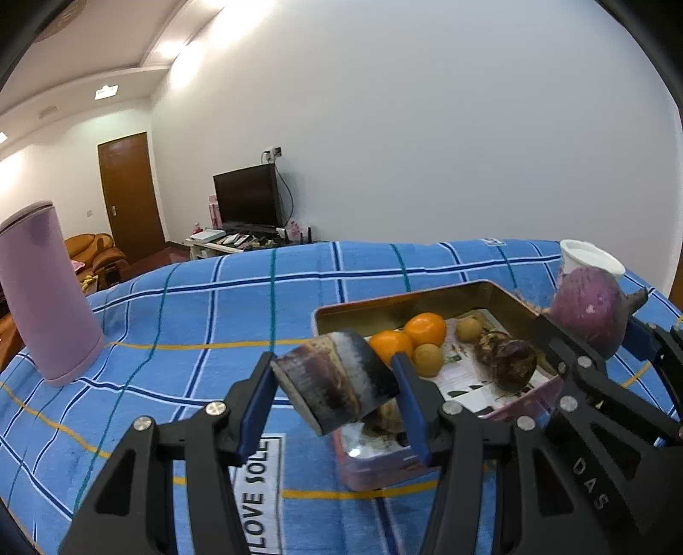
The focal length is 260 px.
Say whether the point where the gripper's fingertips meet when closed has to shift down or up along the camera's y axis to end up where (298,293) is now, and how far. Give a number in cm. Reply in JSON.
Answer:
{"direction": "up", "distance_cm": 3.3}

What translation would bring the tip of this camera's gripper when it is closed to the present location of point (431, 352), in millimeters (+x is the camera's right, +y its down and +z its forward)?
(80, 15, 69)

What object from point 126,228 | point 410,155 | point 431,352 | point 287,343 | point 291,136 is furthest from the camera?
point 126,228

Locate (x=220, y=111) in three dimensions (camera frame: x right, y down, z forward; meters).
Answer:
(-1.016, -1.616, 1.755)

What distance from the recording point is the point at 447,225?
115.4 centimetres

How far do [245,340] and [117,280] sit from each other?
3.278 m

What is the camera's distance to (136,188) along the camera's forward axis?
9.943ft

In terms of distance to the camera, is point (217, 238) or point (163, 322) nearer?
point (163, 322)

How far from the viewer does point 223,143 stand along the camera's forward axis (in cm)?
190.8

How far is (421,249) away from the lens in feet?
1.073

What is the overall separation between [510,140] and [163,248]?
4.698 m

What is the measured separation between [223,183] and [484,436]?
2247 millimetres

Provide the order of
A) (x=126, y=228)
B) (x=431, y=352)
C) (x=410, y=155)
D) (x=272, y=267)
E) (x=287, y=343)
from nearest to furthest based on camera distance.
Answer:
(x=431, y=352), (x=287, y=343), (x=272, y=267), (x=410, y=155), (x=126, y=228)

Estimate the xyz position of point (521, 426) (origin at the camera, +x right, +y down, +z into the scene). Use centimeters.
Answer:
(5.8, 4.2, 5.8)

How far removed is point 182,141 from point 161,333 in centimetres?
320.7

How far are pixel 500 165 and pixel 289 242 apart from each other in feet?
4.049

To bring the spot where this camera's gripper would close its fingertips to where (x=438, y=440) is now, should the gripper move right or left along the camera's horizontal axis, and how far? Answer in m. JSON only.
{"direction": "right", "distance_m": 0.031}

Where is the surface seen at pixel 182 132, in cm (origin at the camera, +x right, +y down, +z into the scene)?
(-179.4, -188.2, 227.5)

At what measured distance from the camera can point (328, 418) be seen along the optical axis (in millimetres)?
83

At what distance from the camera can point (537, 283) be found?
0.283 metres

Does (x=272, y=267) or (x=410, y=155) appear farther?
(x=410, y=155)

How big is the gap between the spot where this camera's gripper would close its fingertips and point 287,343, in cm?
14.0

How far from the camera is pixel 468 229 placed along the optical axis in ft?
3.592

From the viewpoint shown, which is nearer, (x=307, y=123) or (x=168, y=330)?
(x=168, y=330)

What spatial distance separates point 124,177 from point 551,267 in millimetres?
4739

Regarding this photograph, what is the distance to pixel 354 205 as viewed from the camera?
1.429m

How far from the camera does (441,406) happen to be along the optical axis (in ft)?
0.245
